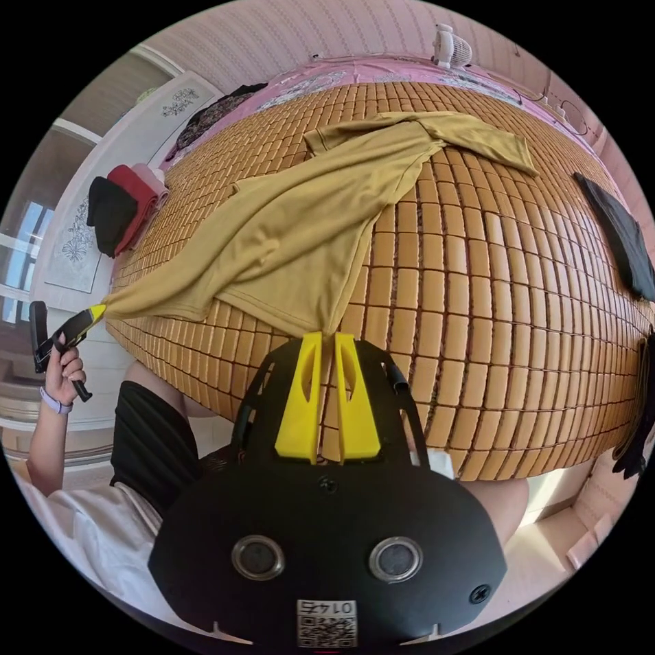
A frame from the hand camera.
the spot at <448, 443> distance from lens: 11.8 cm
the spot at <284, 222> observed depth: 17.7 cm
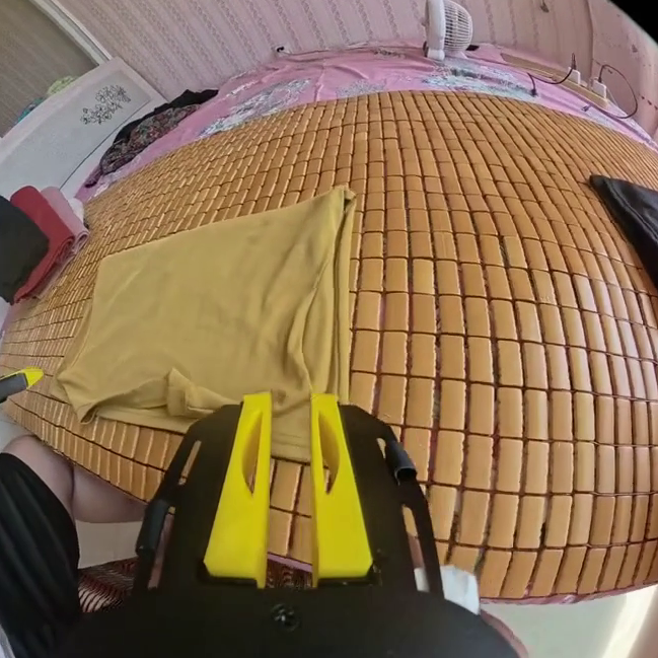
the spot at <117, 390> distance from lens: 25.5 cm
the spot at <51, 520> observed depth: 19.0 cm
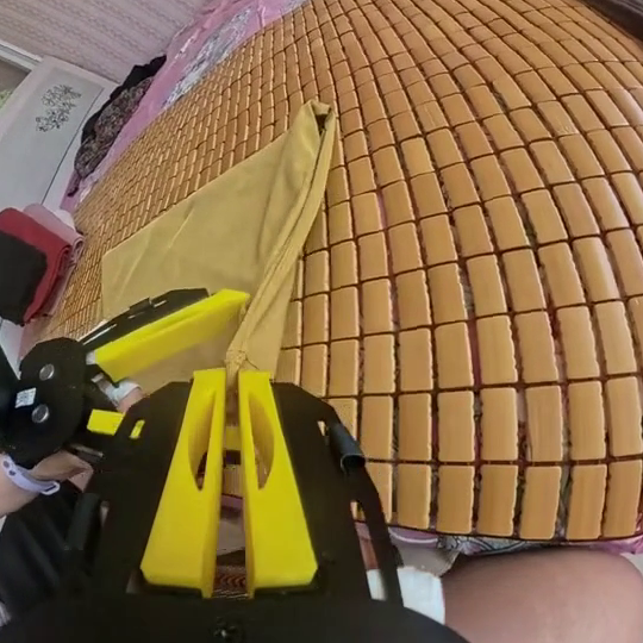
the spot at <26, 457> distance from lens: 11.9 cm
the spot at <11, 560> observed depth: 19.6 cm
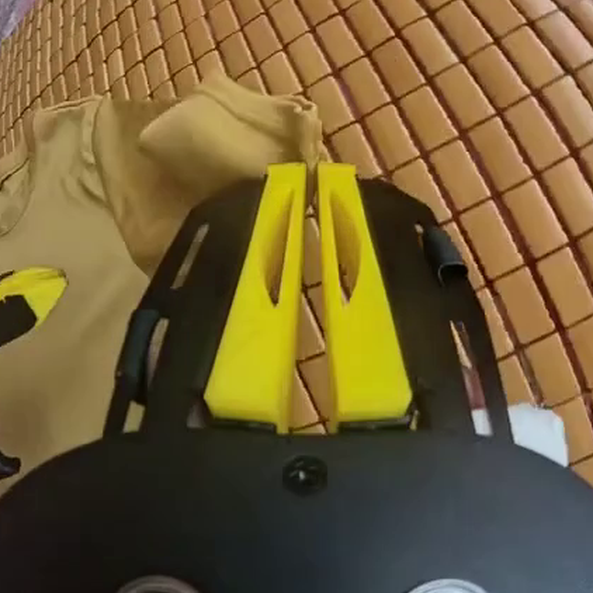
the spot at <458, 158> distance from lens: 17.0 cm
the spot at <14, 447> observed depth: 38.0 cm
